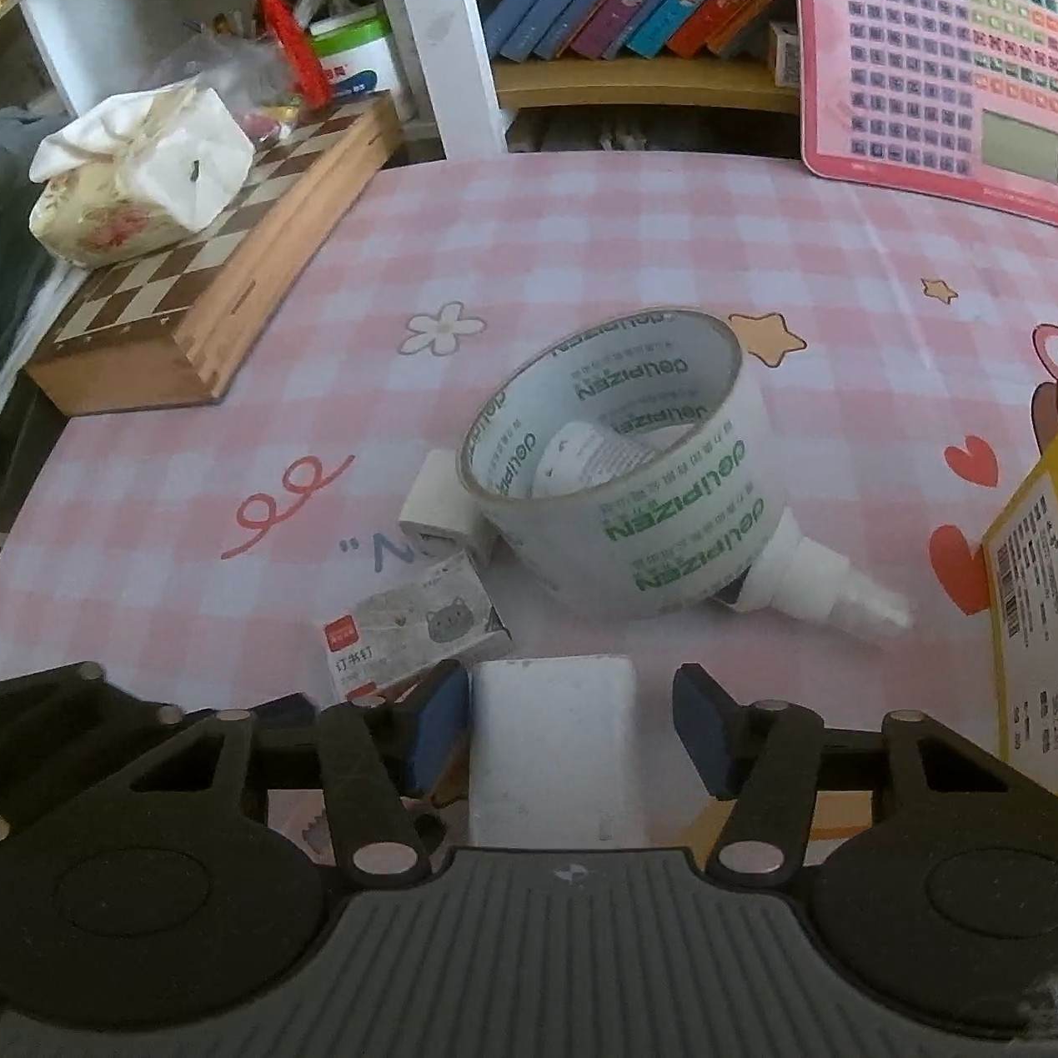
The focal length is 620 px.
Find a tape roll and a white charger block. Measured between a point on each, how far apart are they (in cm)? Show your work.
Tape roll: pixel (645, 544), depth ≈ 14.3 cm
White charger block: pixel (553, 724), depth ≈ 14.9 cm
Offset in the image plane ≈ 5.0 cm
Depth offset = 14.9 - 14.3 = 0.6 cm
Distance = √(offset in the image plane² + depth offset²) = √(5.0² + 0.6²) = 5.0 cm
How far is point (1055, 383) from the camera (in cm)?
22.0
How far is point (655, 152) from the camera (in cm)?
34.7
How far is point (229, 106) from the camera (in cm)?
30.9
